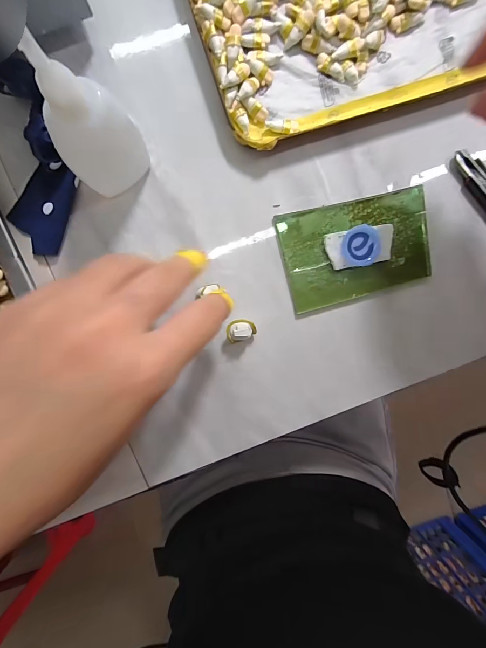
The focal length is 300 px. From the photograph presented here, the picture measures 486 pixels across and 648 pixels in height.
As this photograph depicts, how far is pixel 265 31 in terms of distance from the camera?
0.195 meters

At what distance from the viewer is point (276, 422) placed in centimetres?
22.6

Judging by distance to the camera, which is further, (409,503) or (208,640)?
(409,503)

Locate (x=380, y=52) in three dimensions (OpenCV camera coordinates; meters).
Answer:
(0.091, -0.180, 0.207)

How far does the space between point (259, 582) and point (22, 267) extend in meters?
0.343

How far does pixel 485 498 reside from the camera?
3.138 ft

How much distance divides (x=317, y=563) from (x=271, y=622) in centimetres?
6.5

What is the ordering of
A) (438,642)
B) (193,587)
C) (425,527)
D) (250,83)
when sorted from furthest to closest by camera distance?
(425,527) > (193,587) > (438,642) > (250,83)

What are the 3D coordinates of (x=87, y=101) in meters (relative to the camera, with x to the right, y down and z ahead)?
(-0.069, -0.099, 0.137)

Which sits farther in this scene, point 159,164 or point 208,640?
point 208,640

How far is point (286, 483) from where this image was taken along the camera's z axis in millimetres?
333

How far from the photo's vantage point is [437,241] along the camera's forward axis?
226mm

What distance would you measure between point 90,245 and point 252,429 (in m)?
0.174

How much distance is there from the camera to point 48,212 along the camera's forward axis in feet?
0.645

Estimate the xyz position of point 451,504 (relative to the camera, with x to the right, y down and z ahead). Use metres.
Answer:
(0.734, 0.637, 1.062)

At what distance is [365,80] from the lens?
0.675 ft

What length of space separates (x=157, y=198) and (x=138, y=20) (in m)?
0.107

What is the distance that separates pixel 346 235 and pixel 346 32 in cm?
12.2

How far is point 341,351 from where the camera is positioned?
0.744 ft

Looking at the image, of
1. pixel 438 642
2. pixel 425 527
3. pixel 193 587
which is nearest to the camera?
pixel 438 642

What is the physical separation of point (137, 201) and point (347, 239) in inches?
5.71

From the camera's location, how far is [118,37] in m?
0.194
